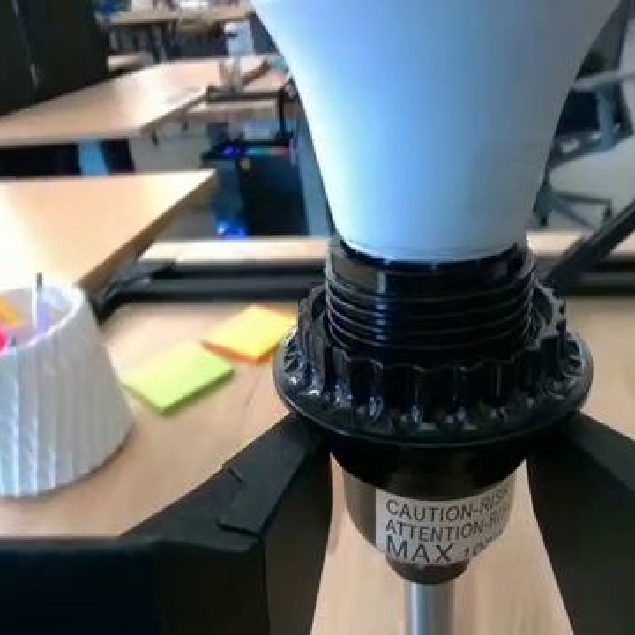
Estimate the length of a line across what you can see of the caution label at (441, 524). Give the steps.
Actual size: about 2.3 cm
Endpoints: (376, 532), (507, 516)
Size in pixels = sqrt((507 - 376)^2 + (532 - 516)^2) = 132 px
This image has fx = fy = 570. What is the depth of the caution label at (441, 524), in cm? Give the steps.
Depth = focal length * actual size / size in pixels = 570 * 2.3 / 132 = 9.9 cm
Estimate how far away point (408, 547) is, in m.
0.10
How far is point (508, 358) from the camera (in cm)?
8.3
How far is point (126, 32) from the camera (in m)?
4.24
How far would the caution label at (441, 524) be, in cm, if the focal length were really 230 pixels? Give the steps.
Depth = focal length * actual size / size in pixels = 230 * 2.3 / 132 = 4.0 cm
